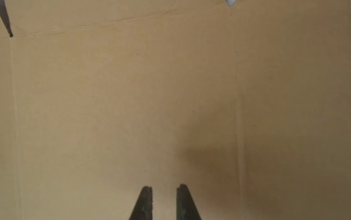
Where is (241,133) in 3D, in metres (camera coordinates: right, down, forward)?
(0.034, 0.011, 0.116)

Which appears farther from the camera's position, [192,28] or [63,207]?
[63,207]

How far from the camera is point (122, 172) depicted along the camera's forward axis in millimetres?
139

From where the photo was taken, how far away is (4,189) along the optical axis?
0.171 metres

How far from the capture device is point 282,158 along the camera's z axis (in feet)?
0.369

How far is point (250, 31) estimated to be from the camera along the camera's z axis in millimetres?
105

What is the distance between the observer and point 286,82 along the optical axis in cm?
10.6

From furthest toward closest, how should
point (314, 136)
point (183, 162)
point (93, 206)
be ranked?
point (93, 206) → point (183, 162) → point (314, 136)

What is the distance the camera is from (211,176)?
124 millimetres

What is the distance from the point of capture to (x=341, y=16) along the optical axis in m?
0.095

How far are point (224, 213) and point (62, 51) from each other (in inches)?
5.48

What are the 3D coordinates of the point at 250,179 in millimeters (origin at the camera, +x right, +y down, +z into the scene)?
(39, 33, 118)

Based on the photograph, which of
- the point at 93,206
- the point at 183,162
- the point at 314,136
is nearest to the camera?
the point at 314,136

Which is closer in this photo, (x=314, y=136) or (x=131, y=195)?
(x=314, y=136)

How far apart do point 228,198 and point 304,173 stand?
4.0 centimetres

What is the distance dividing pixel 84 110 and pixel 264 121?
4.37 inches

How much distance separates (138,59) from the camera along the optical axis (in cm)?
12.4

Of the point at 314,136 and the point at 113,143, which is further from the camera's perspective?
the point at 113,143

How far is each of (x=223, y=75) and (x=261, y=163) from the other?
0.047m

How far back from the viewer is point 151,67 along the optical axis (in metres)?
0.123

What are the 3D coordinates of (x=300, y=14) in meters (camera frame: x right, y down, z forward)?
(0.060, -0.043, 0.099)

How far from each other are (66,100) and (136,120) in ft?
0.179
